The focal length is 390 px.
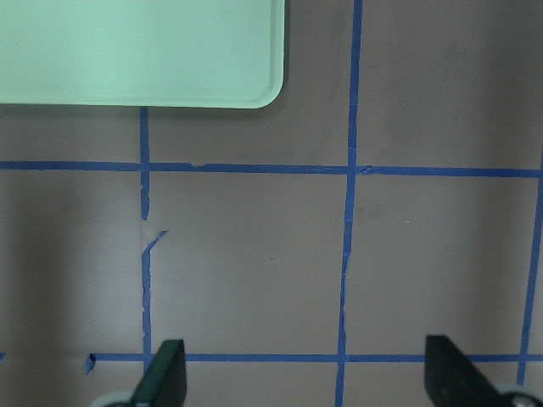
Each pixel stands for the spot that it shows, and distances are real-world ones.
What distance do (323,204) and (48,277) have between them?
1.115 ft

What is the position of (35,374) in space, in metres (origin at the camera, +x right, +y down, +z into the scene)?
(-0.293, 0.210, 0.484)

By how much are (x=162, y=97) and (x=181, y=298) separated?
237 millimetres

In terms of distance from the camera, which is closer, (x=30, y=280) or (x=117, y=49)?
(x=117, y=49)

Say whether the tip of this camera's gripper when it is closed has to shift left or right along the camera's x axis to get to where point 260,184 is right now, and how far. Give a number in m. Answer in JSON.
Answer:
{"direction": "left", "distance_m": 0.027}

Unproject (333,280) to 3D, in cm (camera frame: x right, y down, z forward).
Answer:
(7.4, 9.2, 48.1)

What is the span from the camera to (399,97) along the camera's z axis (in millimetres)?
458

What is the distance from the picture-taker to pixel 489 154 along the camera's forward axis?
0.469 metres

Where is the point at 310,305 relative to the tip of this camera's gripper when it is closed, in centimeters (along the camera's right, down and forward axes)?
(3.5, 6.6, 32.4)

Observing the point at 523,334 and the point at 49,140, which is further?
the point at 523,334

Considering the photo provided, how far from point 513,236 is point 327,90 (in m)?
0.290

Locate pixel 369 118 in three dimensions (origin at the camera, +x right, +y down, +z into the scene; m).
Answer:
(0.113, -0.101, 0.460)

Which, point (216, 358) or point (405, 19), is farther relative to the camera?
point (216, 358)

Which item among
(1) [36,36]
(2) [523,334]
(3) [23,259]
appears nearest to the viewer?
(1) [36,36]

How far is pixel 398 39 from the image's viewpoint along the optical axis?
450 millimetres

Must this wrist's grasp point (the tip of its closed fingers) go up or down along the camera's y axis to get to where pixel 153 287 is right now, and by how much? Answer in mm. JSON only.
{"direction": "down", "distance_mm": 43}

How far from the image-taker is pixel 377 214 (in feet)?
1.554

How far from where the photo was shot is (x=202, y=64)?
1.454 feet

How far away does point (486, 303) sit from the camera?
19.34 inches

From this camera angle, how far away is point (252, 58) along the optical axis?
1.457 feet

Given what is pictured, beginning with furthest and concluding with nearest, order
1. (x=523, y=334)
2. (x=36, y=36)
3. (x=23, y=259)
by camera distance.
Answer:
(x=523, y=334) > (x=23, y=259) > (x=36, y=36)

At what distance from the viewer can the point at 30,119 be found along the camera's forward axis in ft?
1.467

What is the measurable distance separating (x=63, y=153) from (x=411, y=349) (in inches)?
19.03

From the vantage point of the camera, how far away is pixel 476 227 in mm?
479

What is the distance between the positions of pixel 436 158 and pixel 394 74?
0.110 meters

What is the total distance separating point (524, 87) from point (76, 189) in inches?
21.17

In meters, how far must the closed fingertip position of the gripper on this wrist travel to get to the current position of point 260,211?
0.313
